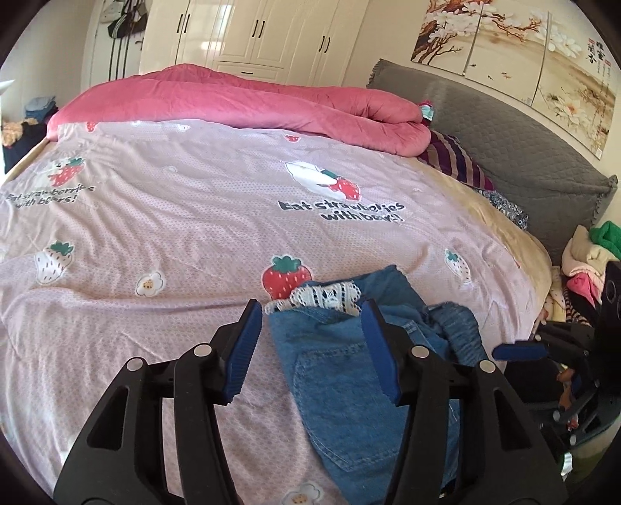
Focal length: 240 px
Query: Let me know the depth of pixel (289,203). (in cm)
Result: roughly 37.6 centimeters
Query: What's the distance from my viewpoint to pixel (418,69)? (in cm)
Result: roughly 153.5 centimeters
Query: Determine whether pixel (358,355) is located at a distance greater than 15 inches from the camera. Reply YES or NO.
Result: NO
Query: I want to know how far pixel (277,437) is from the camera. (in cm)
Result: roughly 13.6 centimeters
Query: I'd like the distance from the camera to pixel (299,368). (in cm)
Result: roughly 15.8 centimeters
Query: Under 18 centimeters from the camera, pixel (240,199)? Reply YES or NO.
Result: NO
